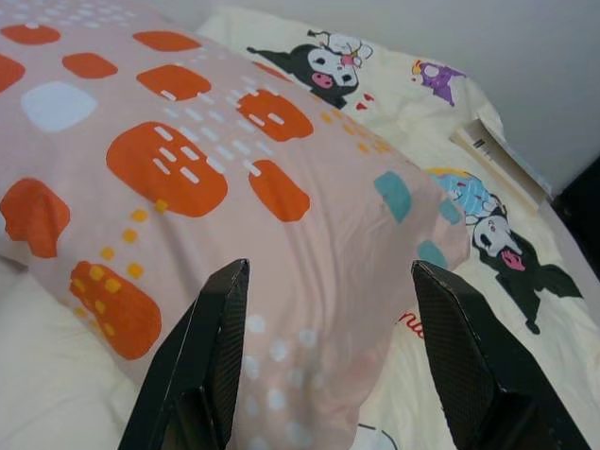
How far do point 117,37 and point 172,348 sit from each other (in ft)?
1.356

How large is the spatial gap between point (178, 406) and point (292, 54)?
0.757 metres

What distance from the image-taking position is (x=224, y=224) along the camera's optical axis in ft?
0.860

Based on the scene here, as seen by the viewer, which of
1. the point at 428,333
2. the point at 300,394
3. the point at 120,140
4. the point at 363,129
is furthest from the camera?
the point at 363,129

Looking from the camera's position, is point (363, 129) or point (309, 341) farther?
point (363, 129)

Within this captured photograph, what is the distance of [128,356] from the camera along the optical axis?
25.2cm

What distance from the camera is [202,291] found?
0.299 feet

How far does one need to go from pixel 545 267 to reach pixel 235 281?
0.602 meters

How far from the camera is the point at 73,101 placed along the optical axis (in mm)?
301

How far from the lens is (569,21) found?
32.68 inches

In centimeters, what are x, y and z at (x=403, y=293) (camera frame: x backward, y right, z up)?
(-37.9, 10.4, -6.8)

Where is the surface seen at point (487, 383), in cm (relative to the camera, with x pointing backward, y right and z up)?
(-7.0, 3.5, -2.9)

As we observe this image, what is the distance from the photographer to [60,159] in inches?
10.59

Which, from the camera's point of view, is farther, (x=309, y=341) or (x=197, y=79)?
(x=197, y=79)

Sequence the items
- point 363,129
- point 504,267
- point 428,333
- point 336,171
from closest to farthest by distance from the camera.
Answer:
point 428,333 < point 336,171 < point 363,129 < point 504,267

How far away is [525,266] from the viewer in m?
0.539

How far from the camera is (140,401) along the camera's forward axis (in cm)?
6.7

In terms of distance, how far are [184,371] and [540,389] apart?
6.4 cm

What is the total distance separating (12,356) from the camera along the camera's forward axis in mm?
281

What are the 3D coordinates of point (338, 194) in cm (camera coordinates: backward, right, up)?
(-32.0, 3.3, 2.5)

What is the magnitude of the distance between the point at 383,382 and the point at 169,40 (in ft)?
1.353

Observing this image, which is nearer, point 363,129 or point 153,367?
point 153,367

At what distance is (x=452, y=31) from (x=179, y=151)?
0.795m
